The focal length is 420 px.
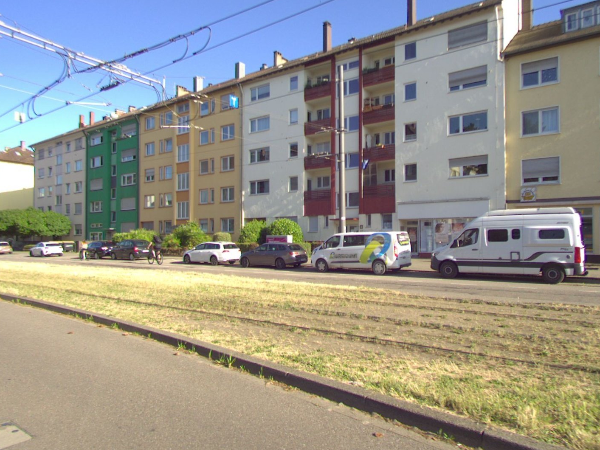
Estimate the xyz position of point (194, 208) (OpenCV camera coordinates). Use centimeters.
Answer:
(-1052, -164, 4285)

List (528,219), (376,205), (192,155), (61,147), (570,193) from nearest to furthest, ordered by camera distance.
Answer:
(528,219), (570,193), (376,205), (192,155), (61,147)

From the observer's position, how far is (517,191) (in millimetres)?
25155

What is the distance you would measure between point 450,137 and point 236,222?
20.4 metres

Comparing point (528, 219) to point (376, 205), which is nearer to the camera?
point (528, 219)

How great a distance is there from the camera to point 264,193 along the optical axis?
3711cm

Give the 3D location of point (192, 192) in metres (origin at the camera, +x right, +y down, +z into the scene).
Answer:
(-10.82, -3.22, 42.99)

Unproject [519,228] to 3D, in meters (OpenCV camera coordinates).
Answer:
(8.52, 0.14, 16.20)

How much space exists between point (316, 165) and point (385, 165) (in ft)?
18.3

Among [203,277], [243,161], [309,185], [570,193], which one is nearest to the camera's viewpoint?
[203,277]

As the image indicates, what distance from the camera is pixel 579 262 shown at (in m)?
14.9

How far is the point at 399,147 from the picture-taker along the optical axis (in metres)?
29.4

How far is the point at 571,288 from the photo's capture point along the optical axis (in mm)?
11843

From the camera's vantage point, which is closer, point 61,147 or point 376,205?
point 376,205

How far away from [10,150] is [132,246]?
63.7 m

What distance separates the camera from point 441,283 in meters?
13.1

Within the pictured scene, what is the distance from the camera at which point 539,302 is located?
8.06 metres

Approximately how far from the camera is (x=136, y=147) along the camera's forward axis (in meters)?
49.5

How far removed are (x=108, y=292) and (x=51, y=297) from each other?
1.10m

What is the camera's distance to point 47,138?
66965 millimetres

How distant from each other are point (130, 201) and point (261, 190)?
813 inches

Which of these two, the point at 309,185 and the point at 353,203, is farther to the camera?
the point at 309,185

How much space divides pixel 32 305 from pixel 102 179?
49.6 m
